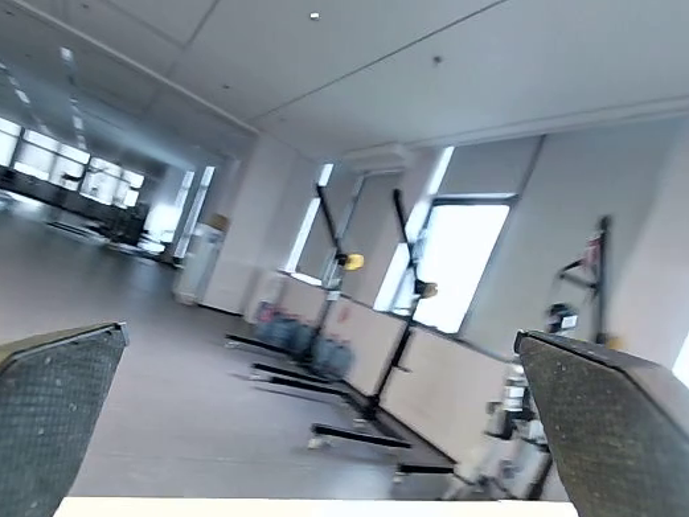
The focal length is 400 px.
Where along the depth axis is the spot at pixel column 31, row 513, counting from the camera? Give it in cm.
6.2 cm

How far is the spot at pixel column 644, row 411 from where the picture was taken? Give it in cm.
6.2 cm

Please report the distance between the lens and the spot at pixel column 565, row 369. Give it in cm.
8.0 cm

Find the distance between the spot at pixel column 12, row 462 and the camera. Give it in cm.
5.9 cm

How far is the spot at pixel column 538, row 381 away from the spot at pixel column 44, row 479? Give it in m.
0.100 m

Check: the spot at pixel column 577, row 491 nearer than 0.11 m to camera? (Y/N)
Y

